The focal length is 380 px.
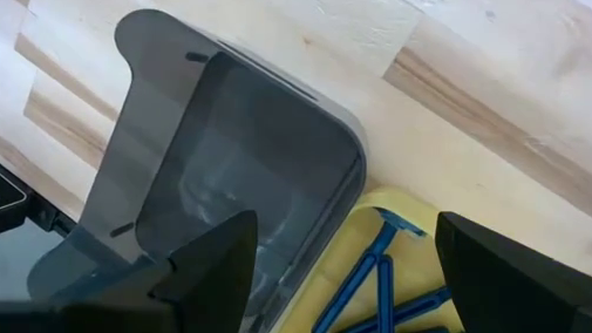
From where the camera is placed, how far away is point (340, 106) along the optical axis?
0.787 ft

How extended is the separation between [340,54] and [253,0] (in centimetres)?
6.6

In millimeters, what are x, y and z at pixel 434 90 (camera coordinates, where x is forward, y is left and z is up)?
(222, -82, 45)

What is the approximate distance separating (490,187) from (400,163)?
0.055 m

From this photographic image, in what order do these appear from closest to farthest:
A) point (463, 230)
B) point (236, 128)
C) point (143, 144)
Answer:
point (463, 230)
point (236, 128)
point (143, 144)

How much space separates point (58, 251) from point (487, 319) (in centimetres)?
25.9

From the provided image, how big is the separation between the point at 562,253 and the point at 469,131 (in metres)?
0.092

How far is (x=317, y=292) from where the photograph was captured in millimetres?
272

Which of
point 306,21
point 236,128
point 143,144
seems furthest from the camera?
point 143,144

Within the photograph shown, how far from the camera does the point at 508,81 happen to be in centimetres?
20.9

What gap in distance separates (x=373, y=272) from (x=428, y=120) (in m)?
0.107

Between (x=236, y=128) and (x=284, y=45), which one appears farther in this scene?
(x=236, y=128)

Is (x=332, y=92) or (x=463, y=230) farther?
(x=332, y=92)

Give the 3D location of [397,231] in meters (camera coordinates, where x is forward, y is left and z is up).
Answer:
(0.244, -0.066, -0.042)

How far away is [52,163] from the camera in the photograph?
32.0cm

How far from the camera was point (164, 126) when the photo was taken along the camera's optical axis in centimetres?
28.0

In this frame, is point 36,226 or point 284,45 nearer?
point 284,45

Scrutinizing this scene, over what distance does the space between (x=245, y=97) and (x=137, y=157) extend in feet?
0.330

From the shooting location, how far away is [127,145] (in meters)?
0.292

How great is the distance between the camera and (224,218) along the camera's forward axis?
28.3 centimetres

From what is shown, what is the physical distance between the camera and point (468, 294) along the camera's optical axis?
86 mm

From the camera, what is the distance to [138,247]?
311 mm

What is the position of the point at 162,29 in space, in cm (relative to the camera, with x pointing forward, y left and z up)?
(19.4, 6.7, 6.9)
